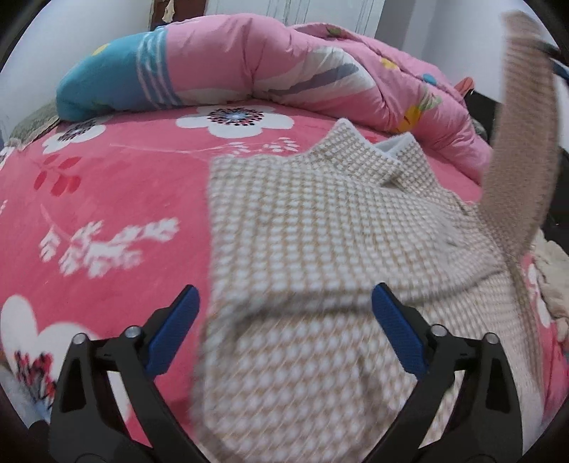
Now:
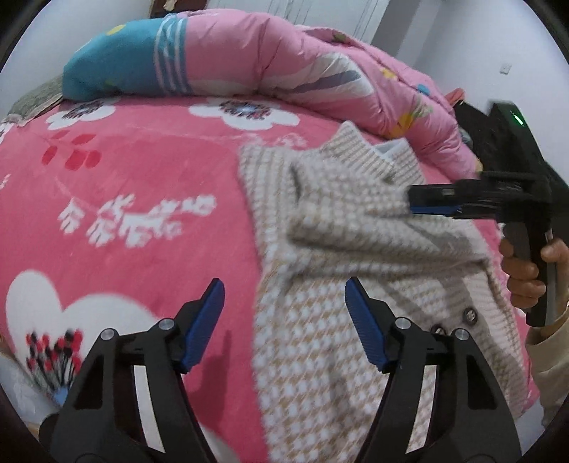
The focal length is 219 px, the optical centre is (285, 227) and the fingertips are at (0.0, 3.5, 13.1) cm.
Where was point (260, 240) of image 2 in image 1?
[212, 272]
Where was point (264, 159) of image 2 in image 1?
[233, 172]
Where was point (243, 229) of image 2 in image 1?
[201, 258]
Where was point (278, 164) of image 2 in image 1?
[249, 177]
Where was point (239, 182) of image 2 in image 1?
[205, 202]
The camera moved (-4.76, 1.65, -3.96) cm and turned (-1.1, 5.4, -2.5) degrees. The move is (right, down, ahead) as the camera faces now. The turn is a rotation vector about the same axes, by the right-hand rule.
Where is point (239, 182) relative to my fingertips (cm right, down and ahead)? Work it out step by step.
In image 1: (205, 202)
Lens distortion: small
With the camera's turn undone = (205, 202) rotated by (1.1, -5.4, 2.5) degrees = (182, 193)
Disparity in x = 182 − 239 = -57 px
Pixels from centre = 182 − 285 = -103 px
Depth = (focal length × move right − pixels from centre × move ahead) / disparity = (219 × (-4.76) − (-103) × (-3.96)) / (-57) = (-1042.44 − 407.88) / (-57) = -1450.32 / (-57) = 25.4 cm
Right of the camera ≈ -5.5 cm
Down from the camera ≈ -5.3 cm
From the fingertips = (right, down, depth) − fingertips = (-5.5, -5.3, 25.4) − (0.0, 3.5, 13.1) = (-5.5, -8.8, 12.3) cm
Would closing now pinch that exact spot? no
